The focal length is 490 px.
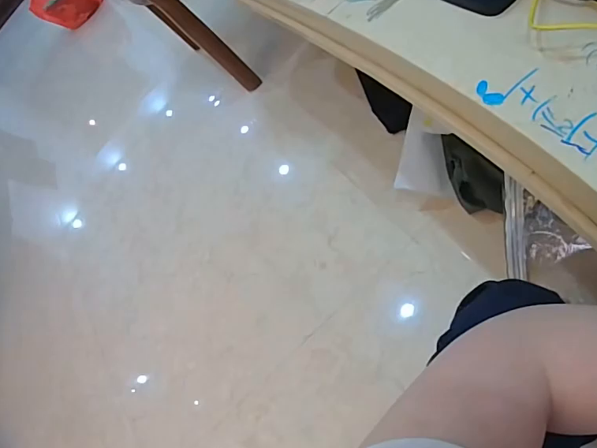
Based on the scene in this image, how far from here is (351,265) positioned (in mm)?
973

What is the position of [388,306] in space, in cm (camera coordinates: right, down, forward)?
(17.0, 15.3, 89.9)

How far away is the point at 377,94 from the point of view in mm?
1112

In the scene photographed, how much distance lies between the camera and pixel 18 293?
5.456 ft

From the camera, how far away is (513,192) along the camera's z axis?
29.96 inches

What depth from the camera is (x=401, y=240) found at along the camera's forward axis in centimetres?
94.4

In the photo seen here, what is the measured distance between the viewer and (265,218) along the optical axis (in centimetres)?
114.0

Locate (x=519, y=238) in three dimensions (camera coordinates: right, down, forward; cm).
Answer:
(37.7, 1.3, 77.1)

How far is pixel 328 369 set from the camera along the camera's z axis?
90.9 cm

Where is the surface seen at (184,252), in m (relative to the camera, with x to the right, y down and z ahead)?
(-0.298, 0.071, 1.246)

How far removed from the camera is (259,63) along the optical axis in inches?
56.18

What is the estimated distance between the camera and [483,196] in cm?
82.6

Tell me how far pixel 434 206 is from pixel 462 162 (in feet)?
0.50
